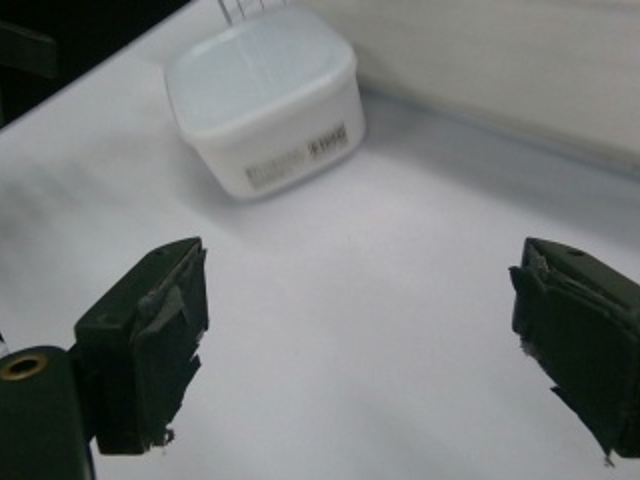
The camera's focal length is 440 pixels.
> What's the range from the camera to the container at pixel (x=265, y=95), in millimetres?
248 millimetres
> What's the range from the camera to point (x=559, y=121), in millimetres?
242 millimetres
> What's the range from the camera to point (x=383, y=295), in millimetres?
225 millimetres
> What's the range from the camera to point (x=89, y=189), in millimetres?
352 millimetres
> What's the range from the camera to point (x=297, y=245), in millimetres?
260 millimetres
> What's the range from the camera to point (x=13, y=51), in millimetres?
264 millimetres
